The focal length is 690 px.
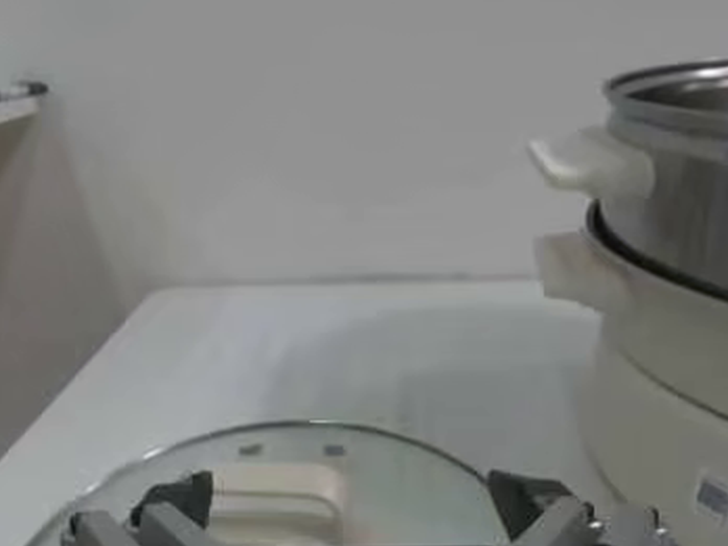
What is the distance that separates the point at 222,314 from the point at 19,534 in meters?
0.315

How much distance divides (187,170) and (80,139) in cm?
11.6

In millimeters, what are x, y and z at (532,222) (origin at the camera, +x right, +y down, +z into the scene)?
(165, -48, 698)

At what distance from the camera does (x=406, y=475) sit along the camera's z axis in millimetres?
413

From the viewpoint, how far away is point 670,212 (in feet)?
1.032

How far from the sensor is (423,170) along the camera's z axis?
2.255 feet

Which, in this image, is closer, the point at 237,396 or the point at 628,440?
the point at 628,440

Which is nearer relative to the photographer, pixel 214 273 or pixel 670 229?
pixel 670 229

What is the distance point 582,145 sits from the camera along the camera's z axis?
0.351 m

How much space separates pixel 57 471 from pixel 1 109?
0.363m

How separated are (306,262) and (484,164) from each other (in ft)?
0.671

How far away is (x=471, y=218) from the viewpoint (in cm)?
70.0

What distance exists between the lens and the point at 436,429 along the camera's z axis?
467 millimetres

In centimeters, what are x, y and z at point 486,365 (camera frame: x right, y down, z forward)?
(9.6, 7.3, 55.0)

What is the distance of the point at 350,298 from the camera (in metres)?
0.691

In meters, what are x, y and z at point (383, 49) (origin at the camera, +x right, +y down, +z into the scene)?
(0.017, -0.205, 0.653)

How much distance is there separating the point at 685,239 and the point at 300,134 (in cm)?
44.3

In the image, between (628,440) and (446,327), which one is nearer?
(628,440)

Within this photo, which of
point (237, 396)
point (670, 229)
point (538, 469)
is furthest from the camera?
point (237, 396)

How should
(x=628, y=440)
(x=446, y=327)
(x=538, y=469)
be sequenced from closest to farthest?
(x=628, y=440) < (x=538, y=469) < (x=446, y=327)

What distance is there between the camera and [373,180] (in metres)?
0.694

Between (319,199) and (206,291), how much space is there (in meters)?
0.154

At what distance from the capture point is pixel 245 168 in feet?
2.291
